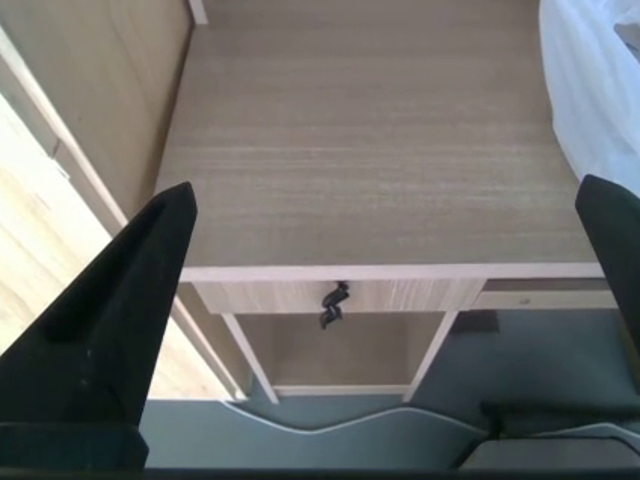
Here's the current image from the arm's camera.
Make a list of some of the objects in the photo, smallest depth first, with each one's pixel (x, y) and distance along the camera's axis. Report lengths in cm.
light wooden board: [443, 295]; 52.7 cm
light wooden board: [210, 335]; 74.4 cm
light wooden board: [426, 335]; 76.1 cm
light wooden board: [257, 344]; 78.1 cm
light wooden board: [358, 350]; 99.0 cm

